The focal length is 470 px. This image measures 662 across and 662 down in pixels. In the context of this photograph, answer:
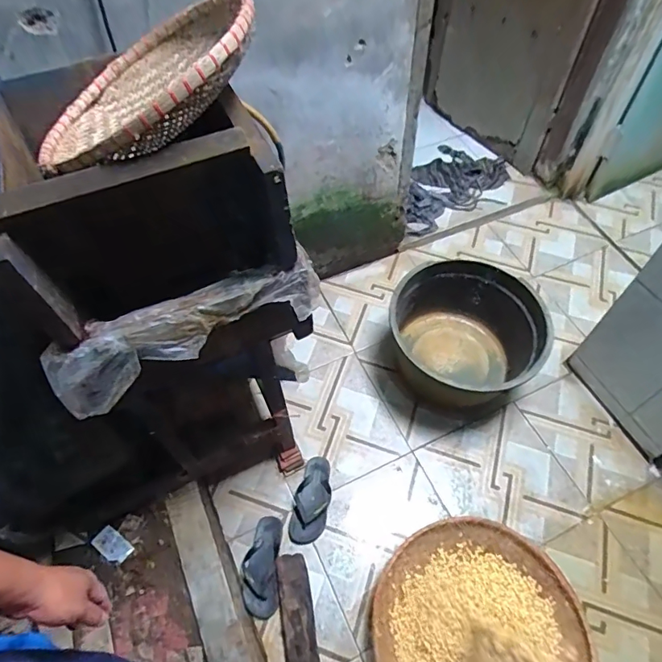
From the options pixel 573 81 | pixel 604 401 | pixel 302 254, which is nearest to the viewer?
pixel 302 254

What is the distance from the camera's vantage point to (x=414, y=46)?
4.000 feet

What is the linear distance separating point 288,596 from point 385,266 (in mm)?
1226

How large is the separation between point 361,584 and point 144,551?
23.07 inches

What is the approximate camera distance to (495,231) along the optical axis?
6.481 ft

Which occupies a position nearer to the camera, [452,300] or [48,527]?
[48,527]

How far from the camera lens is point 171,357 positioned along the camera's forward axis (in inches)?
27.76

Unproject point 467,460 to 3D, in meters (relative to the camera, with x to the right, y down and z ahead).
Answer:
(0.436, 0.413, 1.487)

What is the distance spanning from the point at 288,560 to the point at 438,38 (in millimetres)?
2232

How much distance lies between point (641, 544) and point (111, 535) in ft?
4.876

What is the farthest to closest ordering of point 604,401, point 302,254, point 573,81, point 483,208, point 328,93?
point 483,208
point 573,81
point 604,401
point 328,93
point 302,254

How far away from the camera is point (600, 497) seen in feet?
4.681

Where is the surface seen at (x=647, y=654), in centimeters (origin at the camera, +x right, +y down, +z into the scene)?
(81.8, 83.7, 120.4)

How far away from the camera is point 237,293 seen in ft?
2.309

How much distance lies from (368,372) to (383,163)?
2.314ft

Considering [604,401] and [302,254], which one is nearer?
[302,254]

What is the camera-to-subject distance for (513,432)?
1536 millimetres

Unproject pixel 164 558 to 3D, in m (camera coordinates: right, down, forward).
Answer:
(-0.428, 0.586, 1.199)

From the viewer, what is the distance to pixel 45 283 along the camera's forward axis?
0.595 metres

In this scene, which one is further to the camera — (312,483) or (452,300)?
(452,300)

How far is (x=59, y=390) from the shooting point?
654mm

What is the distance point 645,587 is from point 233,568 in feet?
3.775

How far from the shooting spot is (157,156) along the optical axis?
558 millimetres
